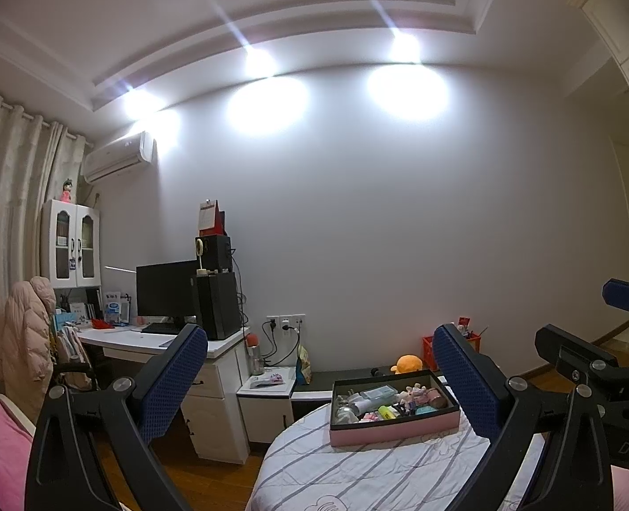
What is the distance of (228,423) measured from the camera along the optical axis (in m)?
1.155

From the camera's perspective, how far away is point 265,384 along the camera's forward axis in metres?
1.385

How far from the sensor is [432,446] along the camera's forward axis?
40.2cm

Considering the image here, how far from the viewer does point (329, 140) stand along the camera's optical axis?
66.97 inches

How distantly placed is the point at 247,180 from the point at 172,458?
1866 mm

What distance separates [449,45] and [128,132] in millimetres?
2854

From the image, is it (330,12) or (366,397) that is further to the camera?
(330,12)

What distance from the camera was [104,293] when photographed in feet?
6.050

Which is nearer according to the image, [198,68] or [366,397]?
[366,397]

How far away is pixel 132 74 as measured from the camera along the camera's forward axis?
1.406 metres

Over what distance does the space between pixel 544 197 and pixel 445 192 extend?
3.063 ft

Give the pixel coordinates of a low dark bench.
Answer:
[347,375]

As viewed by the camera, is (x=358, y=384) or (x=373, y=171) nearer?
(x=358, y=384)

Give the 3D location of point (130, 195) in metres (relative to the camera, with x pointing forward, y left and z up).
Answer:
(1.869, 1.537, 0.488)

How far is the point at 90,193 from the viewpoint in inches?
76.46

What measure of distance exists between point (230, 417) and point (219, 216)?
113.1 centimetres

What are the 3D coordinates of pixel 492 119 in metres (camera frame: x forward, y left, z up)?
(1.590, -1.379, 1.041)

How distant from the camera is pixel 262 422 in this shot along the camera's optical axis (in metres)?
1.287

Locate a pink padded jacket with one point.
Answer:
[25, 340]
